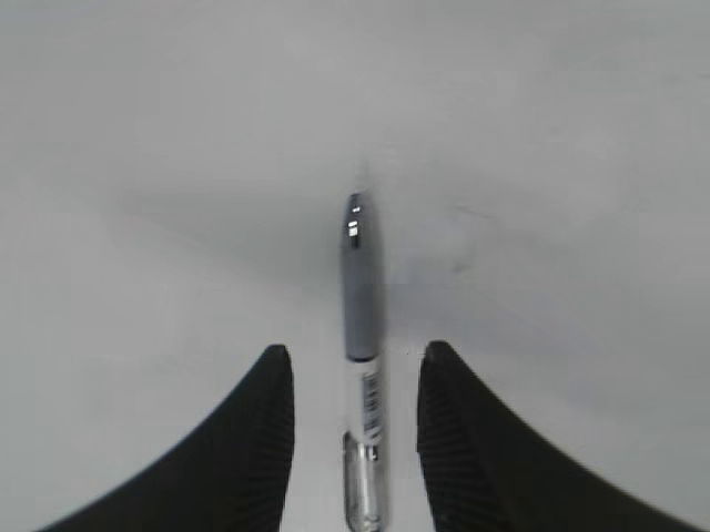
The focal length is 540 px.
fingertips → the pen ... 7.2 cm
